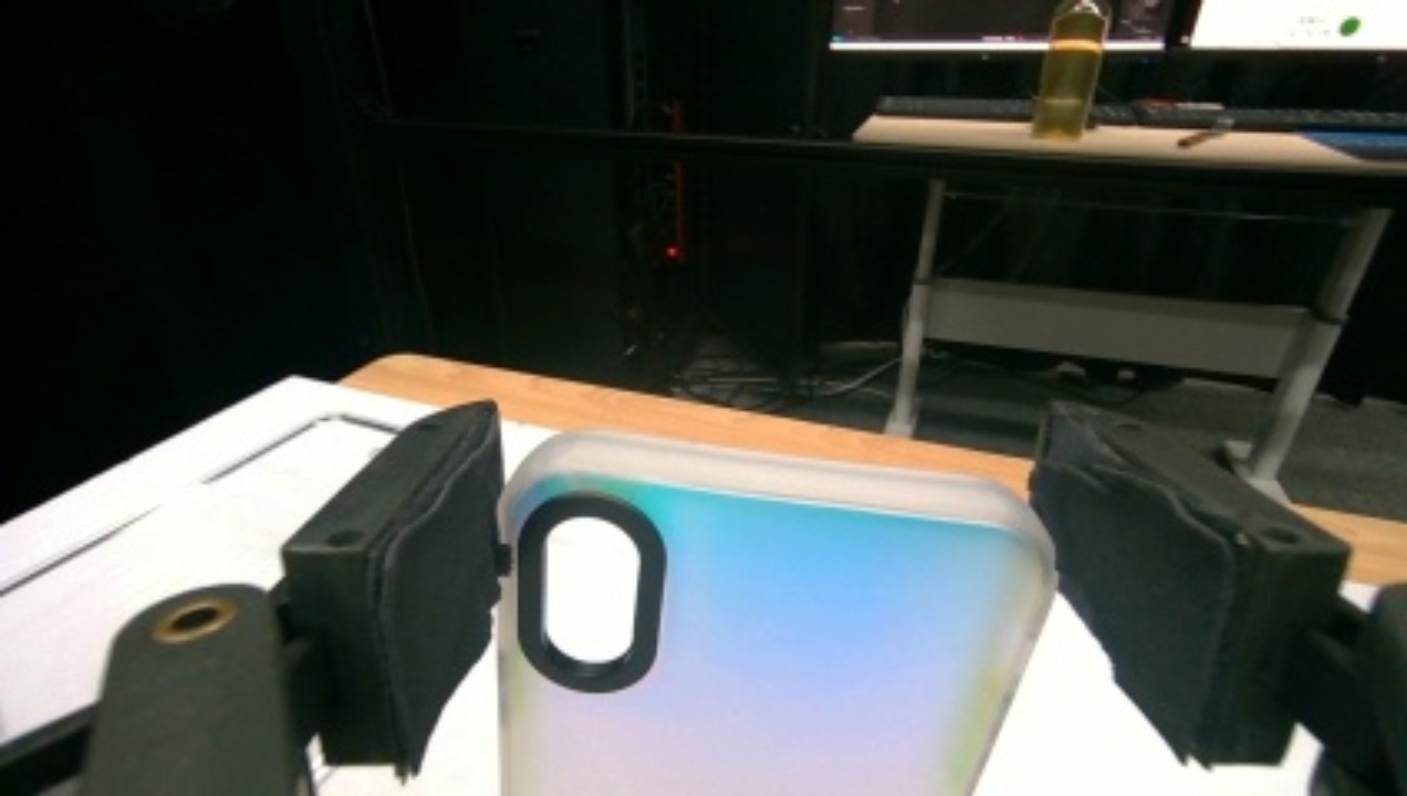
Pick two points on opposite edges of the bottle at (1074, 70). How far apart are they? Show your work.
True size ≈ 7.4 cm
Edge pixels: (1042, 65), (1095, 74)
Size in the image = √((1095 − 1042)² + (74 − 65)²) = 54 px
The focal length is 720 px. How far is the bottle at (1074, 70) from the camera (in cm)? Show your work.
Distance from the camera = focal length × true size / size in the image = 720 × 7.4 / 54 = 98.7 cm
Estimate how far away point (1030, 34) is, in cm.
135.5
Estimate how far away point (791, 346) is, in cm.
178.7
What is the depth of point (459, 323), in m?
1.460
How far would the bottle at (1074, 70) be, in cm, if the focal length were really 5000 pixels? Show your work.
Distance from the camera = focal length × true size / size in the image = 5000 × 7.4 / 54 = 685.2 cm
